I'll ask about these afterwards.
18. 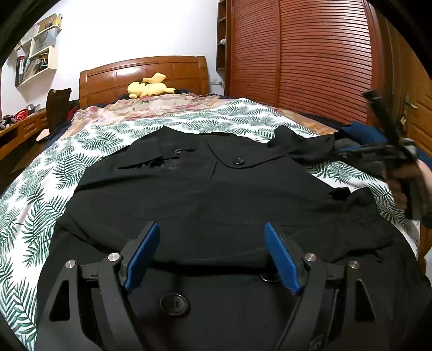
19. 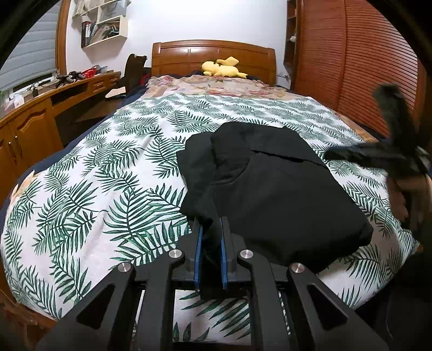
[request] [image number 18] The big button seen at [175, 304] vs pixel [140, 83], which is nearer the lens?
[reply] big button seen at [175, 304]
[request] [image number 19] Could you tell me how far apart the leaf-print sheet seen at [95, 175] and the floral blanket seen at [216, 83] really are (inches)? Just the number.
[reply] 50.4
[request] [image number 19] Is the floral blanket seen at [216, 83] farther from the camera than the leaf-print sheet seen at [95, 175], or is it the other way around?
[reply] floral blanket
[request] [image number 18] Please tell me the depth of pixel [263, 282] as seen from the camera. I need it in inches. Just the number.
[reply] 4.9
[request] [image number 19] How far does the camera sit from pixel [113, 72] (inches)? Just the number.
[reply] 47.9
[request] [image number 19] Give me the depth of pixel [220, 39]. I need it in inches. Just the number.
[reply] 50.7
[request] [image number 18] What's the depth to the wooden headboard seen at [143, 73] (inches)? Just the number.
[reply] 49.4
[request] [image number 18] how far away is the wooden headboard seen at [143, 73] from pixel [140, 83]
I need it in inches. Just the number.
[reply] 5.9
